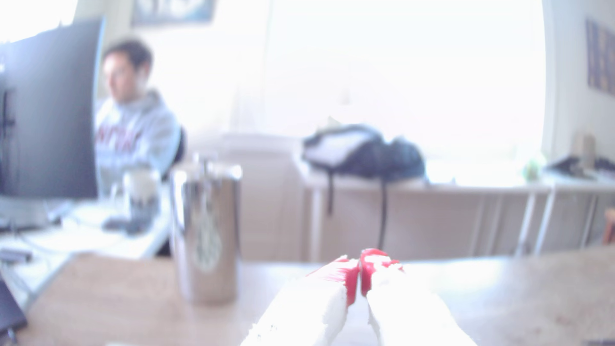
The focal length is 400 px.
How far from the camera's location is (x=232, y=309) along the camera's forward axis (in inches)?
21.22

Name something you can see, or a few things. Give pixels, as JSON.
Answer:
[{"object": "person", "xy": [133, 109]}]
